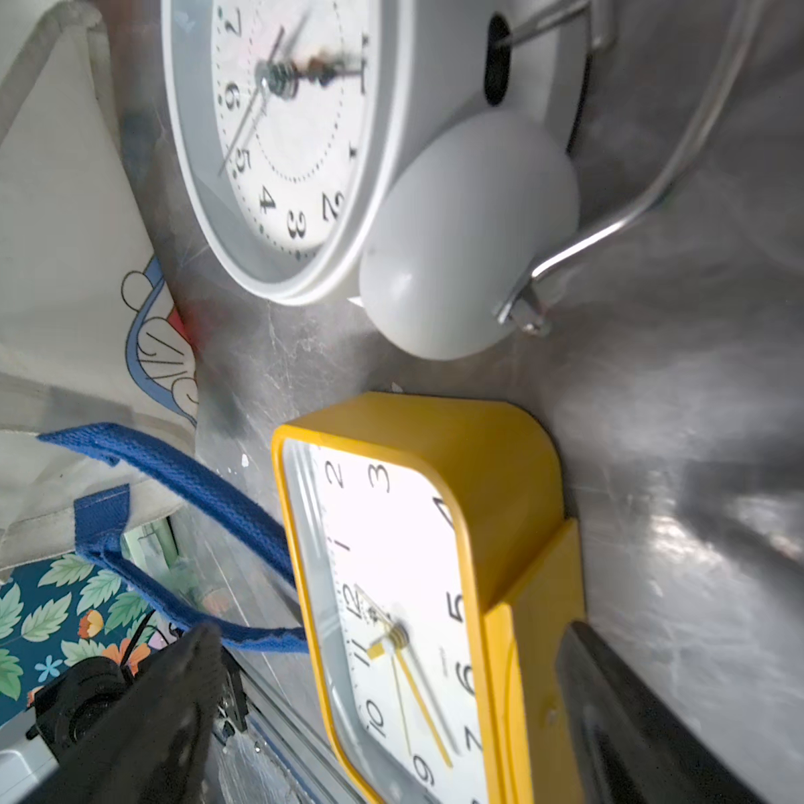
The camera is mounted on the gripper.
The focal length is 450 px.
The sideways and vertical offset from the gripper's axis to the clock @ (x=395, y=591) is 0.2 inches right and 1.1 inches down.
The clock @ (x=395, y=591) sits 1.9 inches from the gripper's fingertips.
